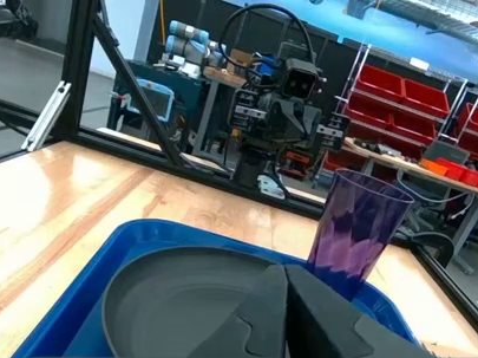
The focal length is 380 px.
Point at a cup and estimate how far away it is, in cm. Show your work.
Location: (367, 206)
Edge pixels: (323, 213), (382, 249)
Apparent size = √((382 − 323)² + (249 − 213)²) = 69 px
True size ≈ 7.6 cm
Distance from the camera = focal length × true size ÷ apparent size = 380 × 7.6 ÷ 69 = 41.9 cm
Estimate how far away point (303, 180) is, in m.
3.66
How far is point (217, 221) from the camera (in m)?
0.59
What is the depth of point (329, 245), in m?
0.43
